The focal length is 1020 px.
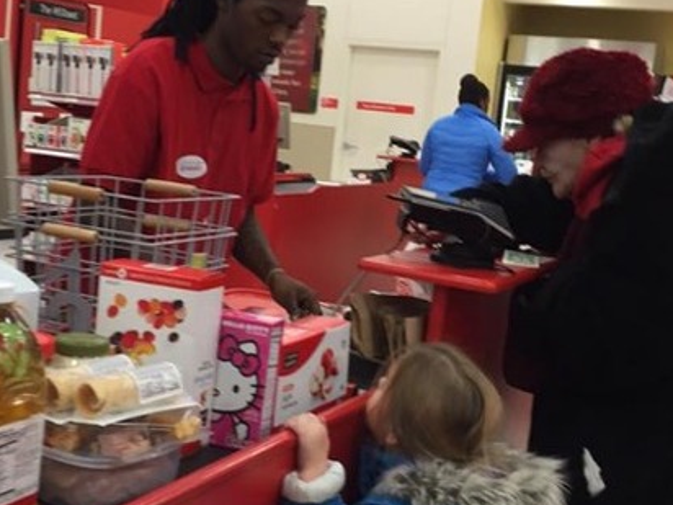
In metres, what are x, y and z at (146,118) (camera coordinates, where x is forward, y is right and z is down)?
(1.94, -0.36, -0.25)

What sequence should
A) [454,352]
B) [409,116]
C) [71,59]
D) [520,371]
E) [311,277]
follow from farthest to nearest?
1. [71,59]
2. [409,116]
3. [311,277]
4. [520,371]
5. [454,352]

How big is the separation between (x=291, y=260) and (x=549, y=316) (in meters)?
1.09

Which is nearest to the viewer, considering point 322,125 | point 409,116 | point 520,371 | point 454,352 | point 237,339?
point 237,339

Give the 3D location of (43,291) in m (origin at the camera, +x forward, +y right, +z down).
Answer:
(1.54, -0.44, 0.06)

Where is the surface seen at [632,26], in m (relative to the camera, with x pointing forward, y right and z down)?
(5.85, 1.68, -1.27)

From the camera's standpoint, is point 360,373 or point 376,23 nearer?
point 360,373

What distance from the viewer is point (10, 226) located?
1.76 meters

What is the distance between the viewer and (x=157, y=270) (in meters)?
1.39

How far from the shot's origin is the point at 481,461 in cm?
169

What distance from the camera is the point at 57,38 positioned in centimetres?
496

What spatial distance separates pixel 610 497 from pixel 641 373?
0.27 meters

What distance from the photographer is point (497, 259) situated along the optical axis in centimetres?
205

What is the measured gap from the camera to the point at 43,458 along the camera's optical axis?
3.78 feet

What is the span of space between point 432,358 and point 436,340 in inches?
12.1

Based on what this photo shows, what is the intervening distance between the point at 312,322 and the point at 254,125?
55cm

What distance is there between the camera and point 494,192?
2144 millimetres

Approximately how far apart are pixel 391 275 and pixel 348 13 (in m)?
1.95

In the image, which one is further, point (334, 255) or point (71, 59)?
point (71, 59)

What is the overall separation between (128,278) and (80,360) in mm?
191

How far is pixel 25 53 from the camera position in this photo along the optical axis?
605cm

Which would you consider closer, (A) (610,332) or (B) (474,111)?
(A) (610,332)

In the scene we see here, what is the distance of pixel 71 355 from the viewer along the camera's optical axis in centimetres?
123
